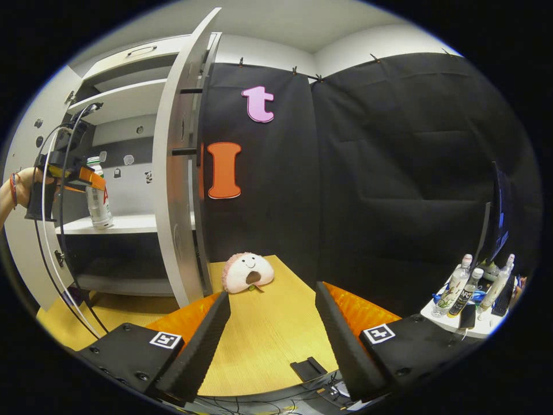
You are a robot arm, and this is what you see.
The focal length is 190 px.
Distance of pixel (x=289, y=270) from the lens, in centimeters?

84.4 cm.

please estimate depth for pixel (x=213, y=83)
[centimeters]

80.0 cm.

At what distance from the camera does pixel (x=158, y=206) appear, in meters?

0.153 m.

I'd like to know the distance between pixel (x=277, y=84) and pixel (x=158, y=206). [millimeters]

1201 mm.

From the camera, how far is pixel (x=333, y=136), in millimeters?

989 mm.

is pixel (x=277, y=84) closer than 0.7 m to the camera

No.

